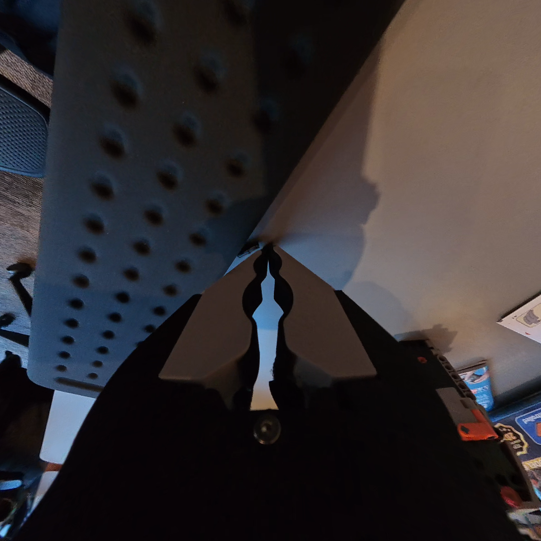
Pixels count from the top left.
How much is the distance from the spot at pixel x=409, y=517 to the spot at pixel x=476, y=35 (mm)?
167 mm
camera to the spot at pixel x=483, y=396 distance pls
Use mm.
It's about 275 mm away.
How far away does the spot at pixel x=476, y=35 sit from the point where this was shot (mm)?
About 97 mm.
Which lies at the greater depth: the spot at pixel x=450, y=106 or the spot at pixel x=409, y=517?
My answer is the spot at pixel x=450, y=106.
What distance is there between the spot at pixel x=489, y=139 and the spot at pixel x=450, y=106 (mm)?
I get 31 mm.
